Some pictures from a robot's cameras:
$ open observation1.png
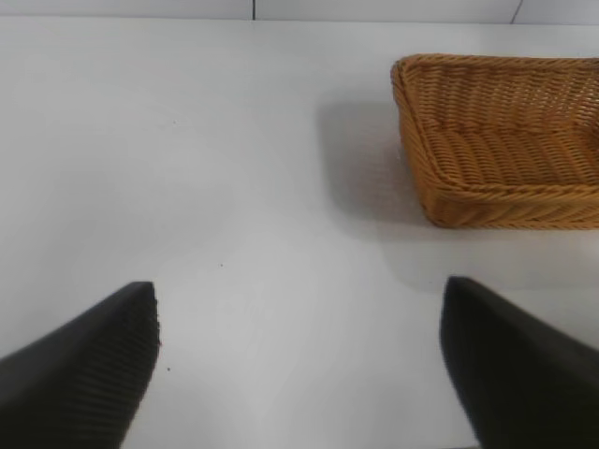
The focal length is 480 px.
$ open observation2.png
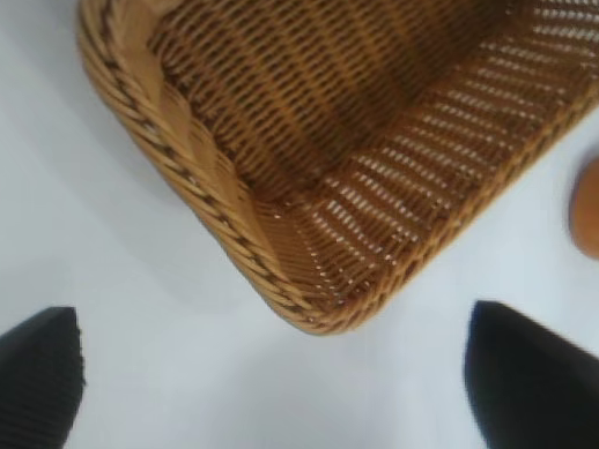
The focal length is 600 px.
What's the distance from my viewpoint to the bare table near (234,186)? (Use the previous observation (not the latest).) approx. 481 mm
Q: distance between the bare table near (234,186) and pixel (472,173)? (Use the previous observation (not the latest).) approx. 252 mm
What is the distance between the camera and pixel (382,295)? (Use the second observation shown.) approx. 298 mm
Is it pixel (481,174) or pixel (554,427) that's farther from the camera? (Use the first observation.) pixel (481,174)
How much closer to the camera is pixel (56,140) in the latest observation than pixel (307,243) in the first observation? 154 mm
